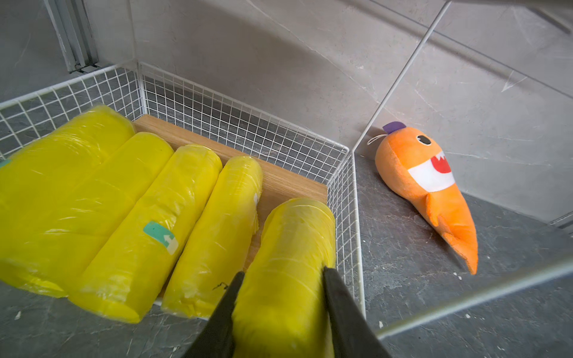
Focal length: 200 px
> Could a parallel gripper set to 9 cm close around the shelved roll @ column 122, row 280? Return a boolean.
True
